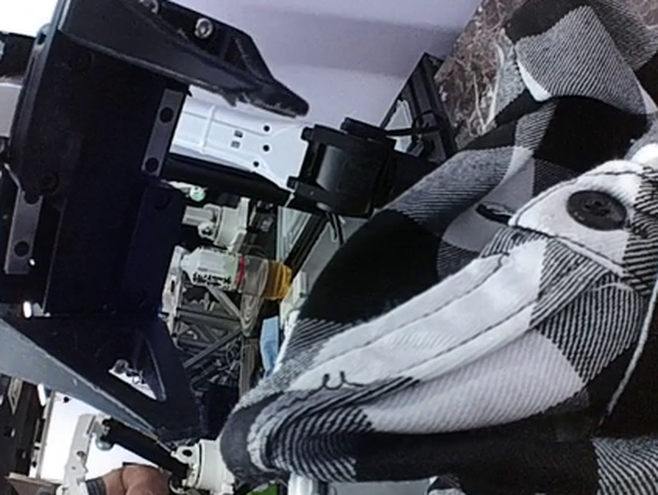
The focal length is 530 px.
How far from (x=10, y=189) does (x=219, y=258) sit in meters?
0.81

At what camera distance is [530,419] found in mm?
74

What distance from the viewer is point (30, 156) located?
0.15m

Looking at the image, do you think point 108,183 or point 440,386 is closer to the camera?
point 440,386

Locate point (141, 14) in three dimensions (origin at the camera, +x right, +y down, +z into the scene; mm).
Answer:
(-48, -60, 124)

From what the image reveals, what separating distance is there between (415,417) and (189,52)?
9.7 cm

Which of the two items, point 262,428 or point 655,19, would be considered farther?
point 655,19

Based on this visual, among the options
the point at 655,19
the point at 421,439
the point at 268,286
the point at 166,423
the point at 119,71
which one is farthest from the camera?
the point at 268,286

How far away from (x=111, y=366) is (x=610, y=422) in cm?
16.1

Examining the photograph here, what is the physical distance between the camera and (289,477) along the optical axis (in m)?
0.08

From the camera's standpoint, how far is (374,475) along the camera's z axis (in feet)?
0.24

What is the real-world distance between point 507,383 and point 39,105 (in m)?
0.15

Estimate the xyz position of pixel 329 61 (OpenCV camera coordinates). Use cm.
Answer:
(0.2, -23.9, 66.2)

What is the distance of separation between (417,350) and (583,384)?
2.7 centimetres

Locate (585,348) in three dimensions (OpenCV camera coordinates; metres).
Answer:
(0.040, 0.015, 0.075)

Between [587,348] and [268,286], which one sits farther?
[268,286]

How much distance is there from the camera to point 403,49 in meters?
0.64

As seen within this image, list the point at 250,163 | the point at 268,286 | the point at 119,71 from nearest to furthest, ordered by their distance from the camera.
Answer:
the point at 119,71 < the point at 250,163 < the point at 268,286

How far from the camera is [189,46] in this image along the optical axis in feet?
0.40

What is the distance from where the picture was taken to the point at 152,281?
0.20 meters

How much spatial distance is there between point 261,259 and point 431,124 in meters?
0.51

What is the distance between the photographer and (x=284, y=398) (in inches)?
3.26

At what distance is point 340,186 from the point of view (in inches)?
18.50
